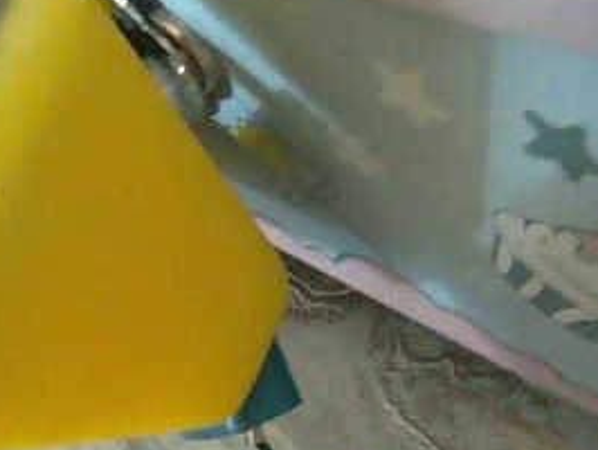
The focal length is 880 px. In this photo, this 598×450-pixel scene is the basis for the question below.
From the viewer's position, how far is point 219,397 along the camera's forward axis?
0.08 metres

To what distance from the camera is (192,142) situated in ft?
0.22

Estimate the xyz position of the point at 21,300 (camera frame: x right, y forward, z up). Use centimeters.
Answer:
(-1.8, 5.6, -0.5)

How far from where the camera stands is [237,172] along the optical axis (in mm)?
109

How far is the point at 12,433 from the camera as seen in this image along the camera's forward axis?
0.193 ft

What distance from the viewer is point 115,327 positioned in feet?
0.21

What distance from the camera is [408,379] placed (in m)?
0.13

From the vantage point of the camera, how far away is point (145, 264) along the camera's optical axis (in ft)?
0.21

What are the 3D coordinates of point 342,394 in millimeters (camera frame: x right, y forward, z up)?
(7, 135, -26)

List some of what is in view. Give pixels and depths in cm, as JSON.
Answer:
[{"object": "yellow wedge", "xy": [50, 226], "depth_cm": 5.7}]

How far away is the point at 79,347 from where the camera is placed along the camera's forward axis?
6.2 centimetres

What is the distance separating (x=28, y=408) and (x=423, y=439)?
0.08 m
